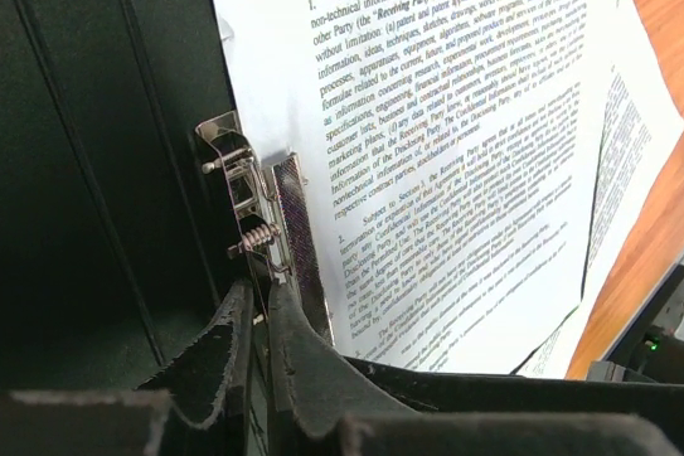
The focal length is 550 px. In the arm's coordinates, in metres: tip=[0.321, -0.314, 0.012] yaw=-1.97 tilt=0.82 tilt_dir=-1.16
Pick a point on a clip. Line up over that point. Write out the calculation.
Clip: at (256, 195)
Spot straight below the gripper: (242, 284)
Error right in the picture ~ 0.002 m
Error up in the picture ~ 0.027 m
Picture right, in the arm's axes = (cos(yaw), sin(yaw)) = (cos(-1.97), sin(-1.97)) = (-0.389, -0.921)
Picture up, in the arm's axes = (-sin(yaw), cos(yaw)) = (0.921, -0.389)
Move = error right * picture right + error up * picture up = 0.002 * (-0.389, -0.921) + 0.027 * (0.921, -0.389) = (0.024, -0.012) m
New position = tip + move = (0.321, -0.314) + (0.024, -0.012) = (0.345, -0.326) m
Length of the move = sqrt(0.024**2 + (-0.012)**2) = 0.027 m
Lined up before the move (within 0.02 m)? 0.027 >= 0.02, so no
